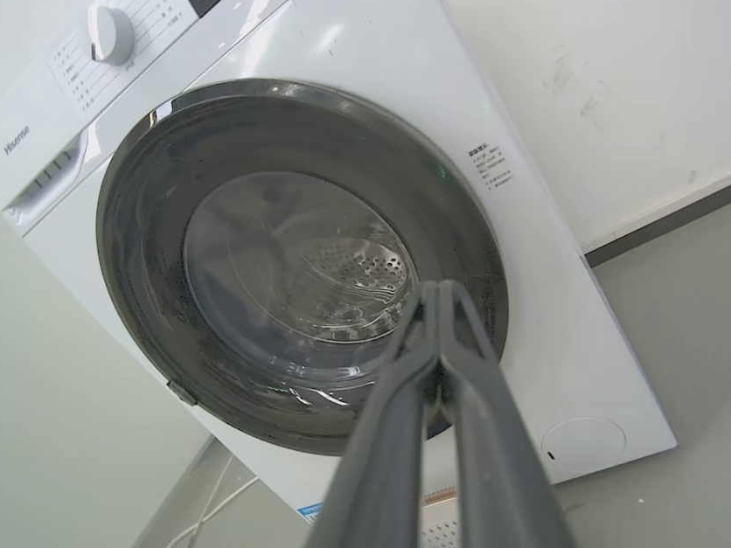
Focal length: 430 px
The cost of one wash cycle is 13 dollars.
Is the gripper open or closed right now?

It looks closed.

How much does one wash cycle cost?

One wash cycle costs 13 dollars.

Answer this for the image: the spot at pixel <709, 346> closer to the camera than the spot at pixel <279, 188>? Reply YES or NO.

NO.

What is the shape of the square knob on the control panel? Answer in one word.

Round

The spot at pixel <212, 333> or the spot at pixel <106, 37>: which one is nearer the camera?

spot at pixel <106, 37>

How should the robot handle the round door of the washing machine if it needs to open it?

Pull it gently by its edge and let it swing on its hinge without forcing it.

